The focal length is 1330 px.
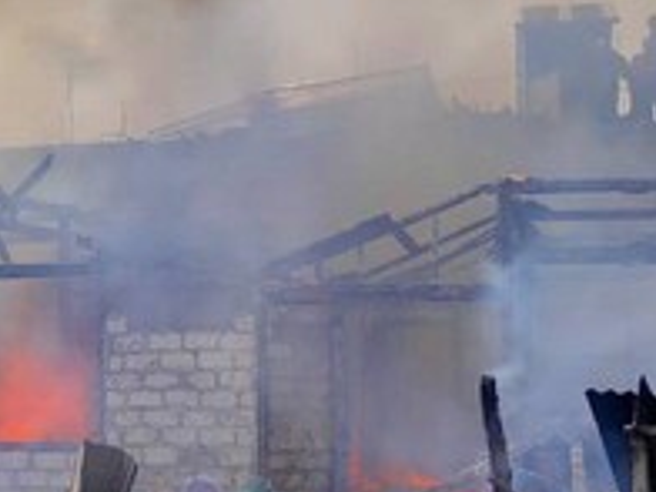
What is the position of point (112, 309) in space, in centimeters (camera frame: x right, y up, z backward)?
(-268, -80, -1634)

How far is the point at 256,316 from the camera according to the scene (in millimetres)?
15793

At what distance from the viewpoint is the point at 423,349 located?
21.1 meters

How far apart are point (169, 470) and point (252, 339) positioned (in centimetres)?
188

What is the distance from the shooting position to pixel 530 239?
580 inches

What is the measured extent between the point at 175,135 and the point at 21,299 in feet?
14.9

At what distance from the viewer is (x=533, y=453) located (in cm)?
1349

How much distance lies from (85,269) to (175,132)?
11.1 m

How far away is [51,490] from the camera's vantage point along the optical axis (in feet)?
49.1

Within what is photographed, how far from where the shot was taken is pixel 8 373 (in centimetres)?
2196

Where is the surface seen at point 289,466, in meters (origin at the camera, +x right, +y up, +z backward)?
(-0.48, -2.71, -16.08)

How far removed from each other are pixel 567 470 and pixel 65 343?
10.3 metres

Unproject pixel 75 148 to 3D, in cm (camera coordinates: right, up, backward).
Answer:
(-466, 175, -2449)

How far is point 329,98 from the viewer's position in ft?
86.3

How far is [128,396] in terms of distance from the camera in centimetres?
1589

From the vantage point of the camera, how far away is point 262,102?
25.0m
